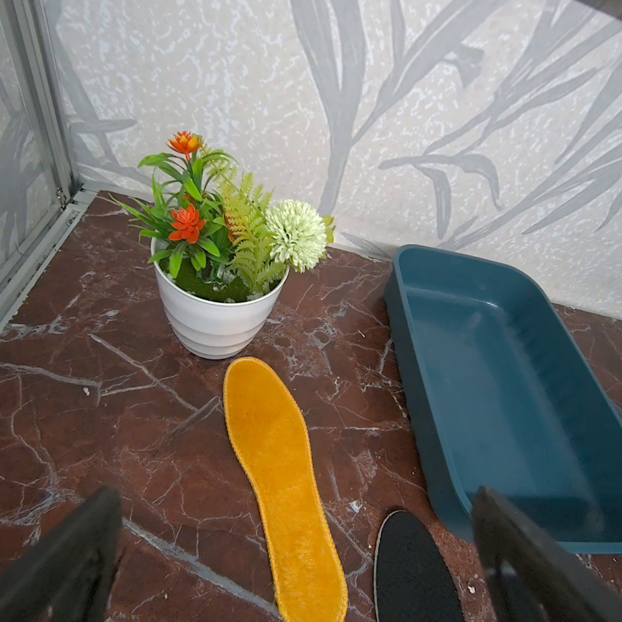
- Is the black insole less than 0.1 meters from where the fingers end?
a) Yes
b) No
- b
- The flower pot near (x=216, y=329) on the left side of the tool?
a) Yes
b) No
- a
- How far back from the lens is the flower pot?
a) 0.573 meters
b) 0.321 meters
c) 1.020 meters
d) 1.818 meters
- b
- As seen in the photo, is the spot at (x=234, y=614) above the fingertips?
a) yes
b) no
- b
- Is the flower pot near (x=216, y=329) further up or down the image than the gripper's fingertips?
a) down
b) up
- b
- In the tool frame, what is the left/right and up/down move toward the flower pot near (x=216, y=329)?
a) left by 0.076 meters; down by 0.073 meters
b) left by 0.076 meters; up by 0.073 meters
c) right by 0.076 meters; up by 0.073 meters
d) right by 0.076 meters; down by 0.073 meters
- a
